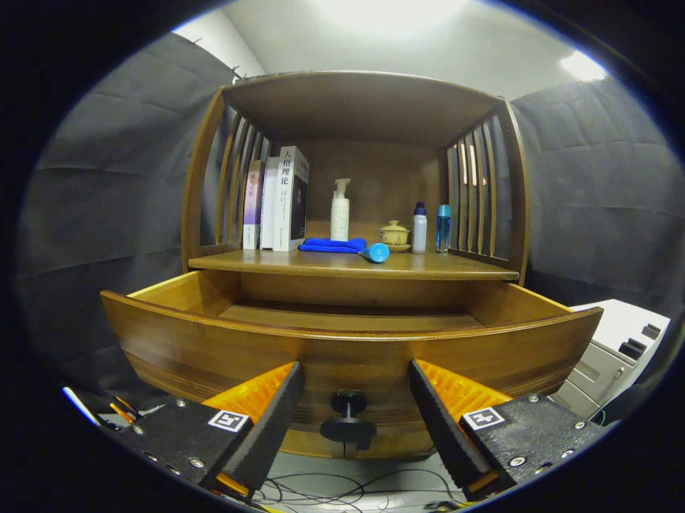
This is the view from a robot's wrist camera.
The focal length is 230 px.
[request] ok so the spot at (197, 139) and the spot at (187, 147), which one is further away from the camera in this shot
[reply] spot at (187, 147)
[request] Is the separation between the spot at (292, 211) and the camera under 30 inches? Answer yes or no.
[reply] Yes.
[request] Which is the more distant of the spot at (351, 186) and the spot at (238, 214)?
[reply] spot at (351, 186)
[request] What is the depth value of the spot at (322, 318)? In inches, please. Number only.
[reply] 16.0
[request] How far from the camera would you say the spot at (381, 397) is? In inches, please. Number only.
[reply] 5.6
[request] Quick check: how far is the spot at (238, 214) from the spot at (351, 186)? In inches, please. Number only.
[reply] 12.5
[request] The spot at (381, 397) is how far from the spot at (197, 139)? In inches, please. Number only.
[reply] 18.0
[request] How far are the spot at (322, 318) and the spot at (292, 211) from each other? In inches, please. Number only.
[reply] 10.5
